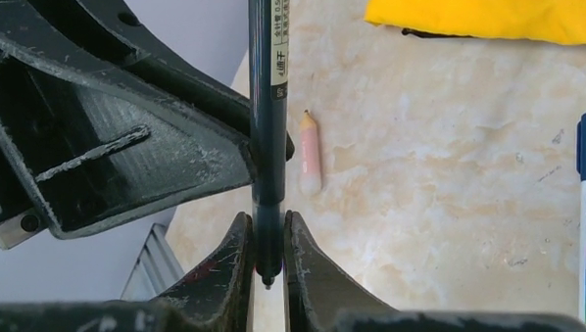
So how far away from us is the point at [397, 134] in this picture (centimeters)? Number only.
37.0
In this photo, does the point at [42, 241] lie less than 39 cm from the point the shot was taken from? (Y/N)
N.
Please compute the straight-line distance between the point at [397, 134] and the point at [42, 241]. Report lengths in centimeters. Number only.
59.2
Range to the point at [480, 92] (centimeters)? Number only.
31.8
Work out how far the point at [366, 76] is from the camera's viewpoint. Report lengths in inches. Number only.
16.8
